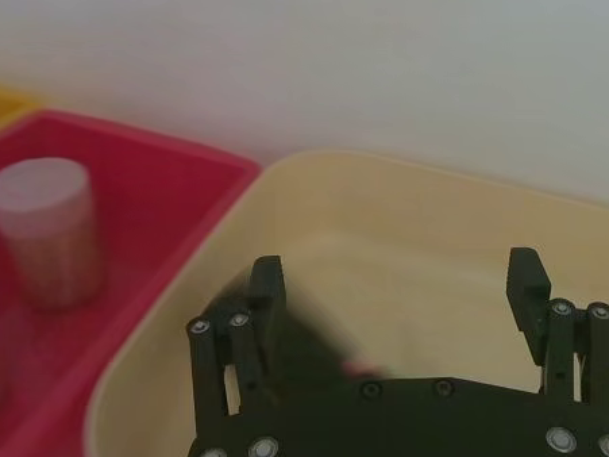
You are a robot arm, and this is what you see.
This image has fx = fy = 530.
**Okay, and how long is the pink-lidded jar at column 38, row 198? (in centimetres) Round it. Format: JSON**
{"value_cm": 9}

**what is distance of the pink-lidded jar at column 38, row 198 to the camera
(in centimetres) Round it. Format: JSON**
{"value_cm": 28}

